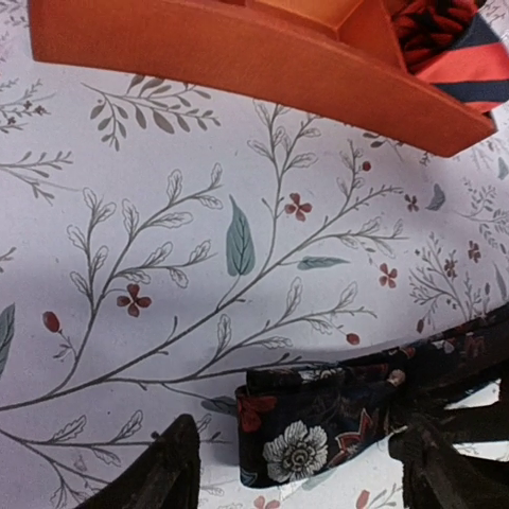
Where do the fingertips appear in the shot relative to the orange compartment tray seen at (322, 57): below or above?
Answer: Below
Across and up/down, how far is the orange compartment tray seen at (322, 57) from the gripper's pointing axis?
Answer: Right by 10 mm / up by 102 mm
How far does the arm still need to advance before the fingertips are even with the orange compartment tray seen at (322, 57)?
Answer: 110 mm
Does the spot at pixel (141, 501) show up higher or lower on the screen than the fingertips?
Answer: Lower
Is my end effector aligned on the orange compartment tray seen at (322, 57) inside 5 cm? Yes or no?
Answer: No
